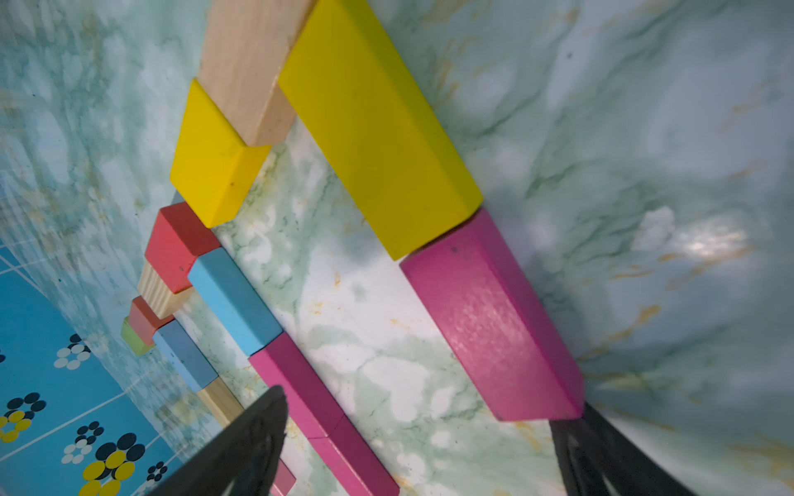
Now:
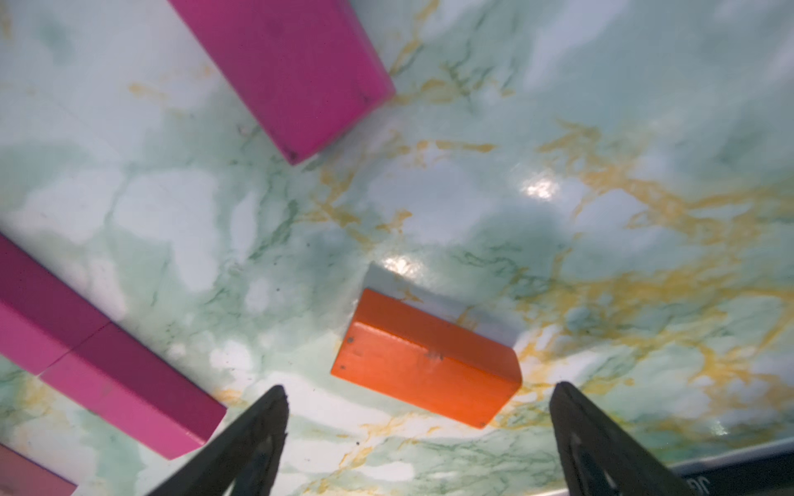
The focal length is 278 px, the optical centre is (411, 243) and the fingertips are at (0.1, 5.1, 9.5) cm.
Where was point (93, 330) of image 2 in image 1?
[338, 420]
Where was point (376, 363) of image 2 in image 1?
out of view
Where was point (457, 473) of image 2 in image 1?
out of view
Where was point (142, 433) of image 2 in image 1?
[341, 477]
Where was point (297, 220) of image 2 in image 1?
[481, 411]
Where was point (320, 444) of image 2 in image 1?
out of view
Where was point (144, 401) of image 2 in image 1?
[348, 462]
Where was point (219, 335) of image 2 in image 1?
[407, 447]
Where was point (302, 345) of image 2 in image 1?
[466, 479]
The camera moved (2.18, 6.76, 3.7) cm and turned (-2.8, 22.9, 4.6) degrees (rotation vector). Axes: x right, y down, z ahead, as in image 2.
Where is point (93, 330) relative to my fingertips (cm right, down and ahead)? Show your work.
Same point in image 1: (338, 420)
Lens distortion: small
With the camera's turn undone = (338, 420) rotated by (2.8, -22.9, -4.6) degrees = (221, 445)
Shift in x = 221 - 93 = 128 px
Pixels from centre = 221 - 411 = -190 px
Depth = (focal length · move right - pixels from centre · move ahead) / shift = (278 · 2.18 - (-190) · 3.7) / 128 = (606.04 - (-703)) / 128 = 1309.04 / 128 = 10.2 cm
Right of the camera ≈ -11.7 cm
Down from the camera ≈ 3.0 cm
Offset = (right, down, depth) - fingertips = (-11.7, 3.0, 10.2) - (0.1, 5.1, 9.5) = (-11.8, -2.1, 0.7) cm
Between the fingers? no
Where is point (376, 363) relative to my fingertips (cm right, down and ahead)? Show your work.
Same point in image 1: out of view, so can't triangulate
Depth by eye ≈ 9.4 cm
Right of the camera ≈ -1.2 cm
Down from the camera ≈ 3.8 cm
Offset = (right, down, depth) - fingertips = (-1.2, 3.8, 9.4) - (0.1, 5.1, 9.5) = (-1.3, -1.3, -0.1) cm
Between the fingers? maybe
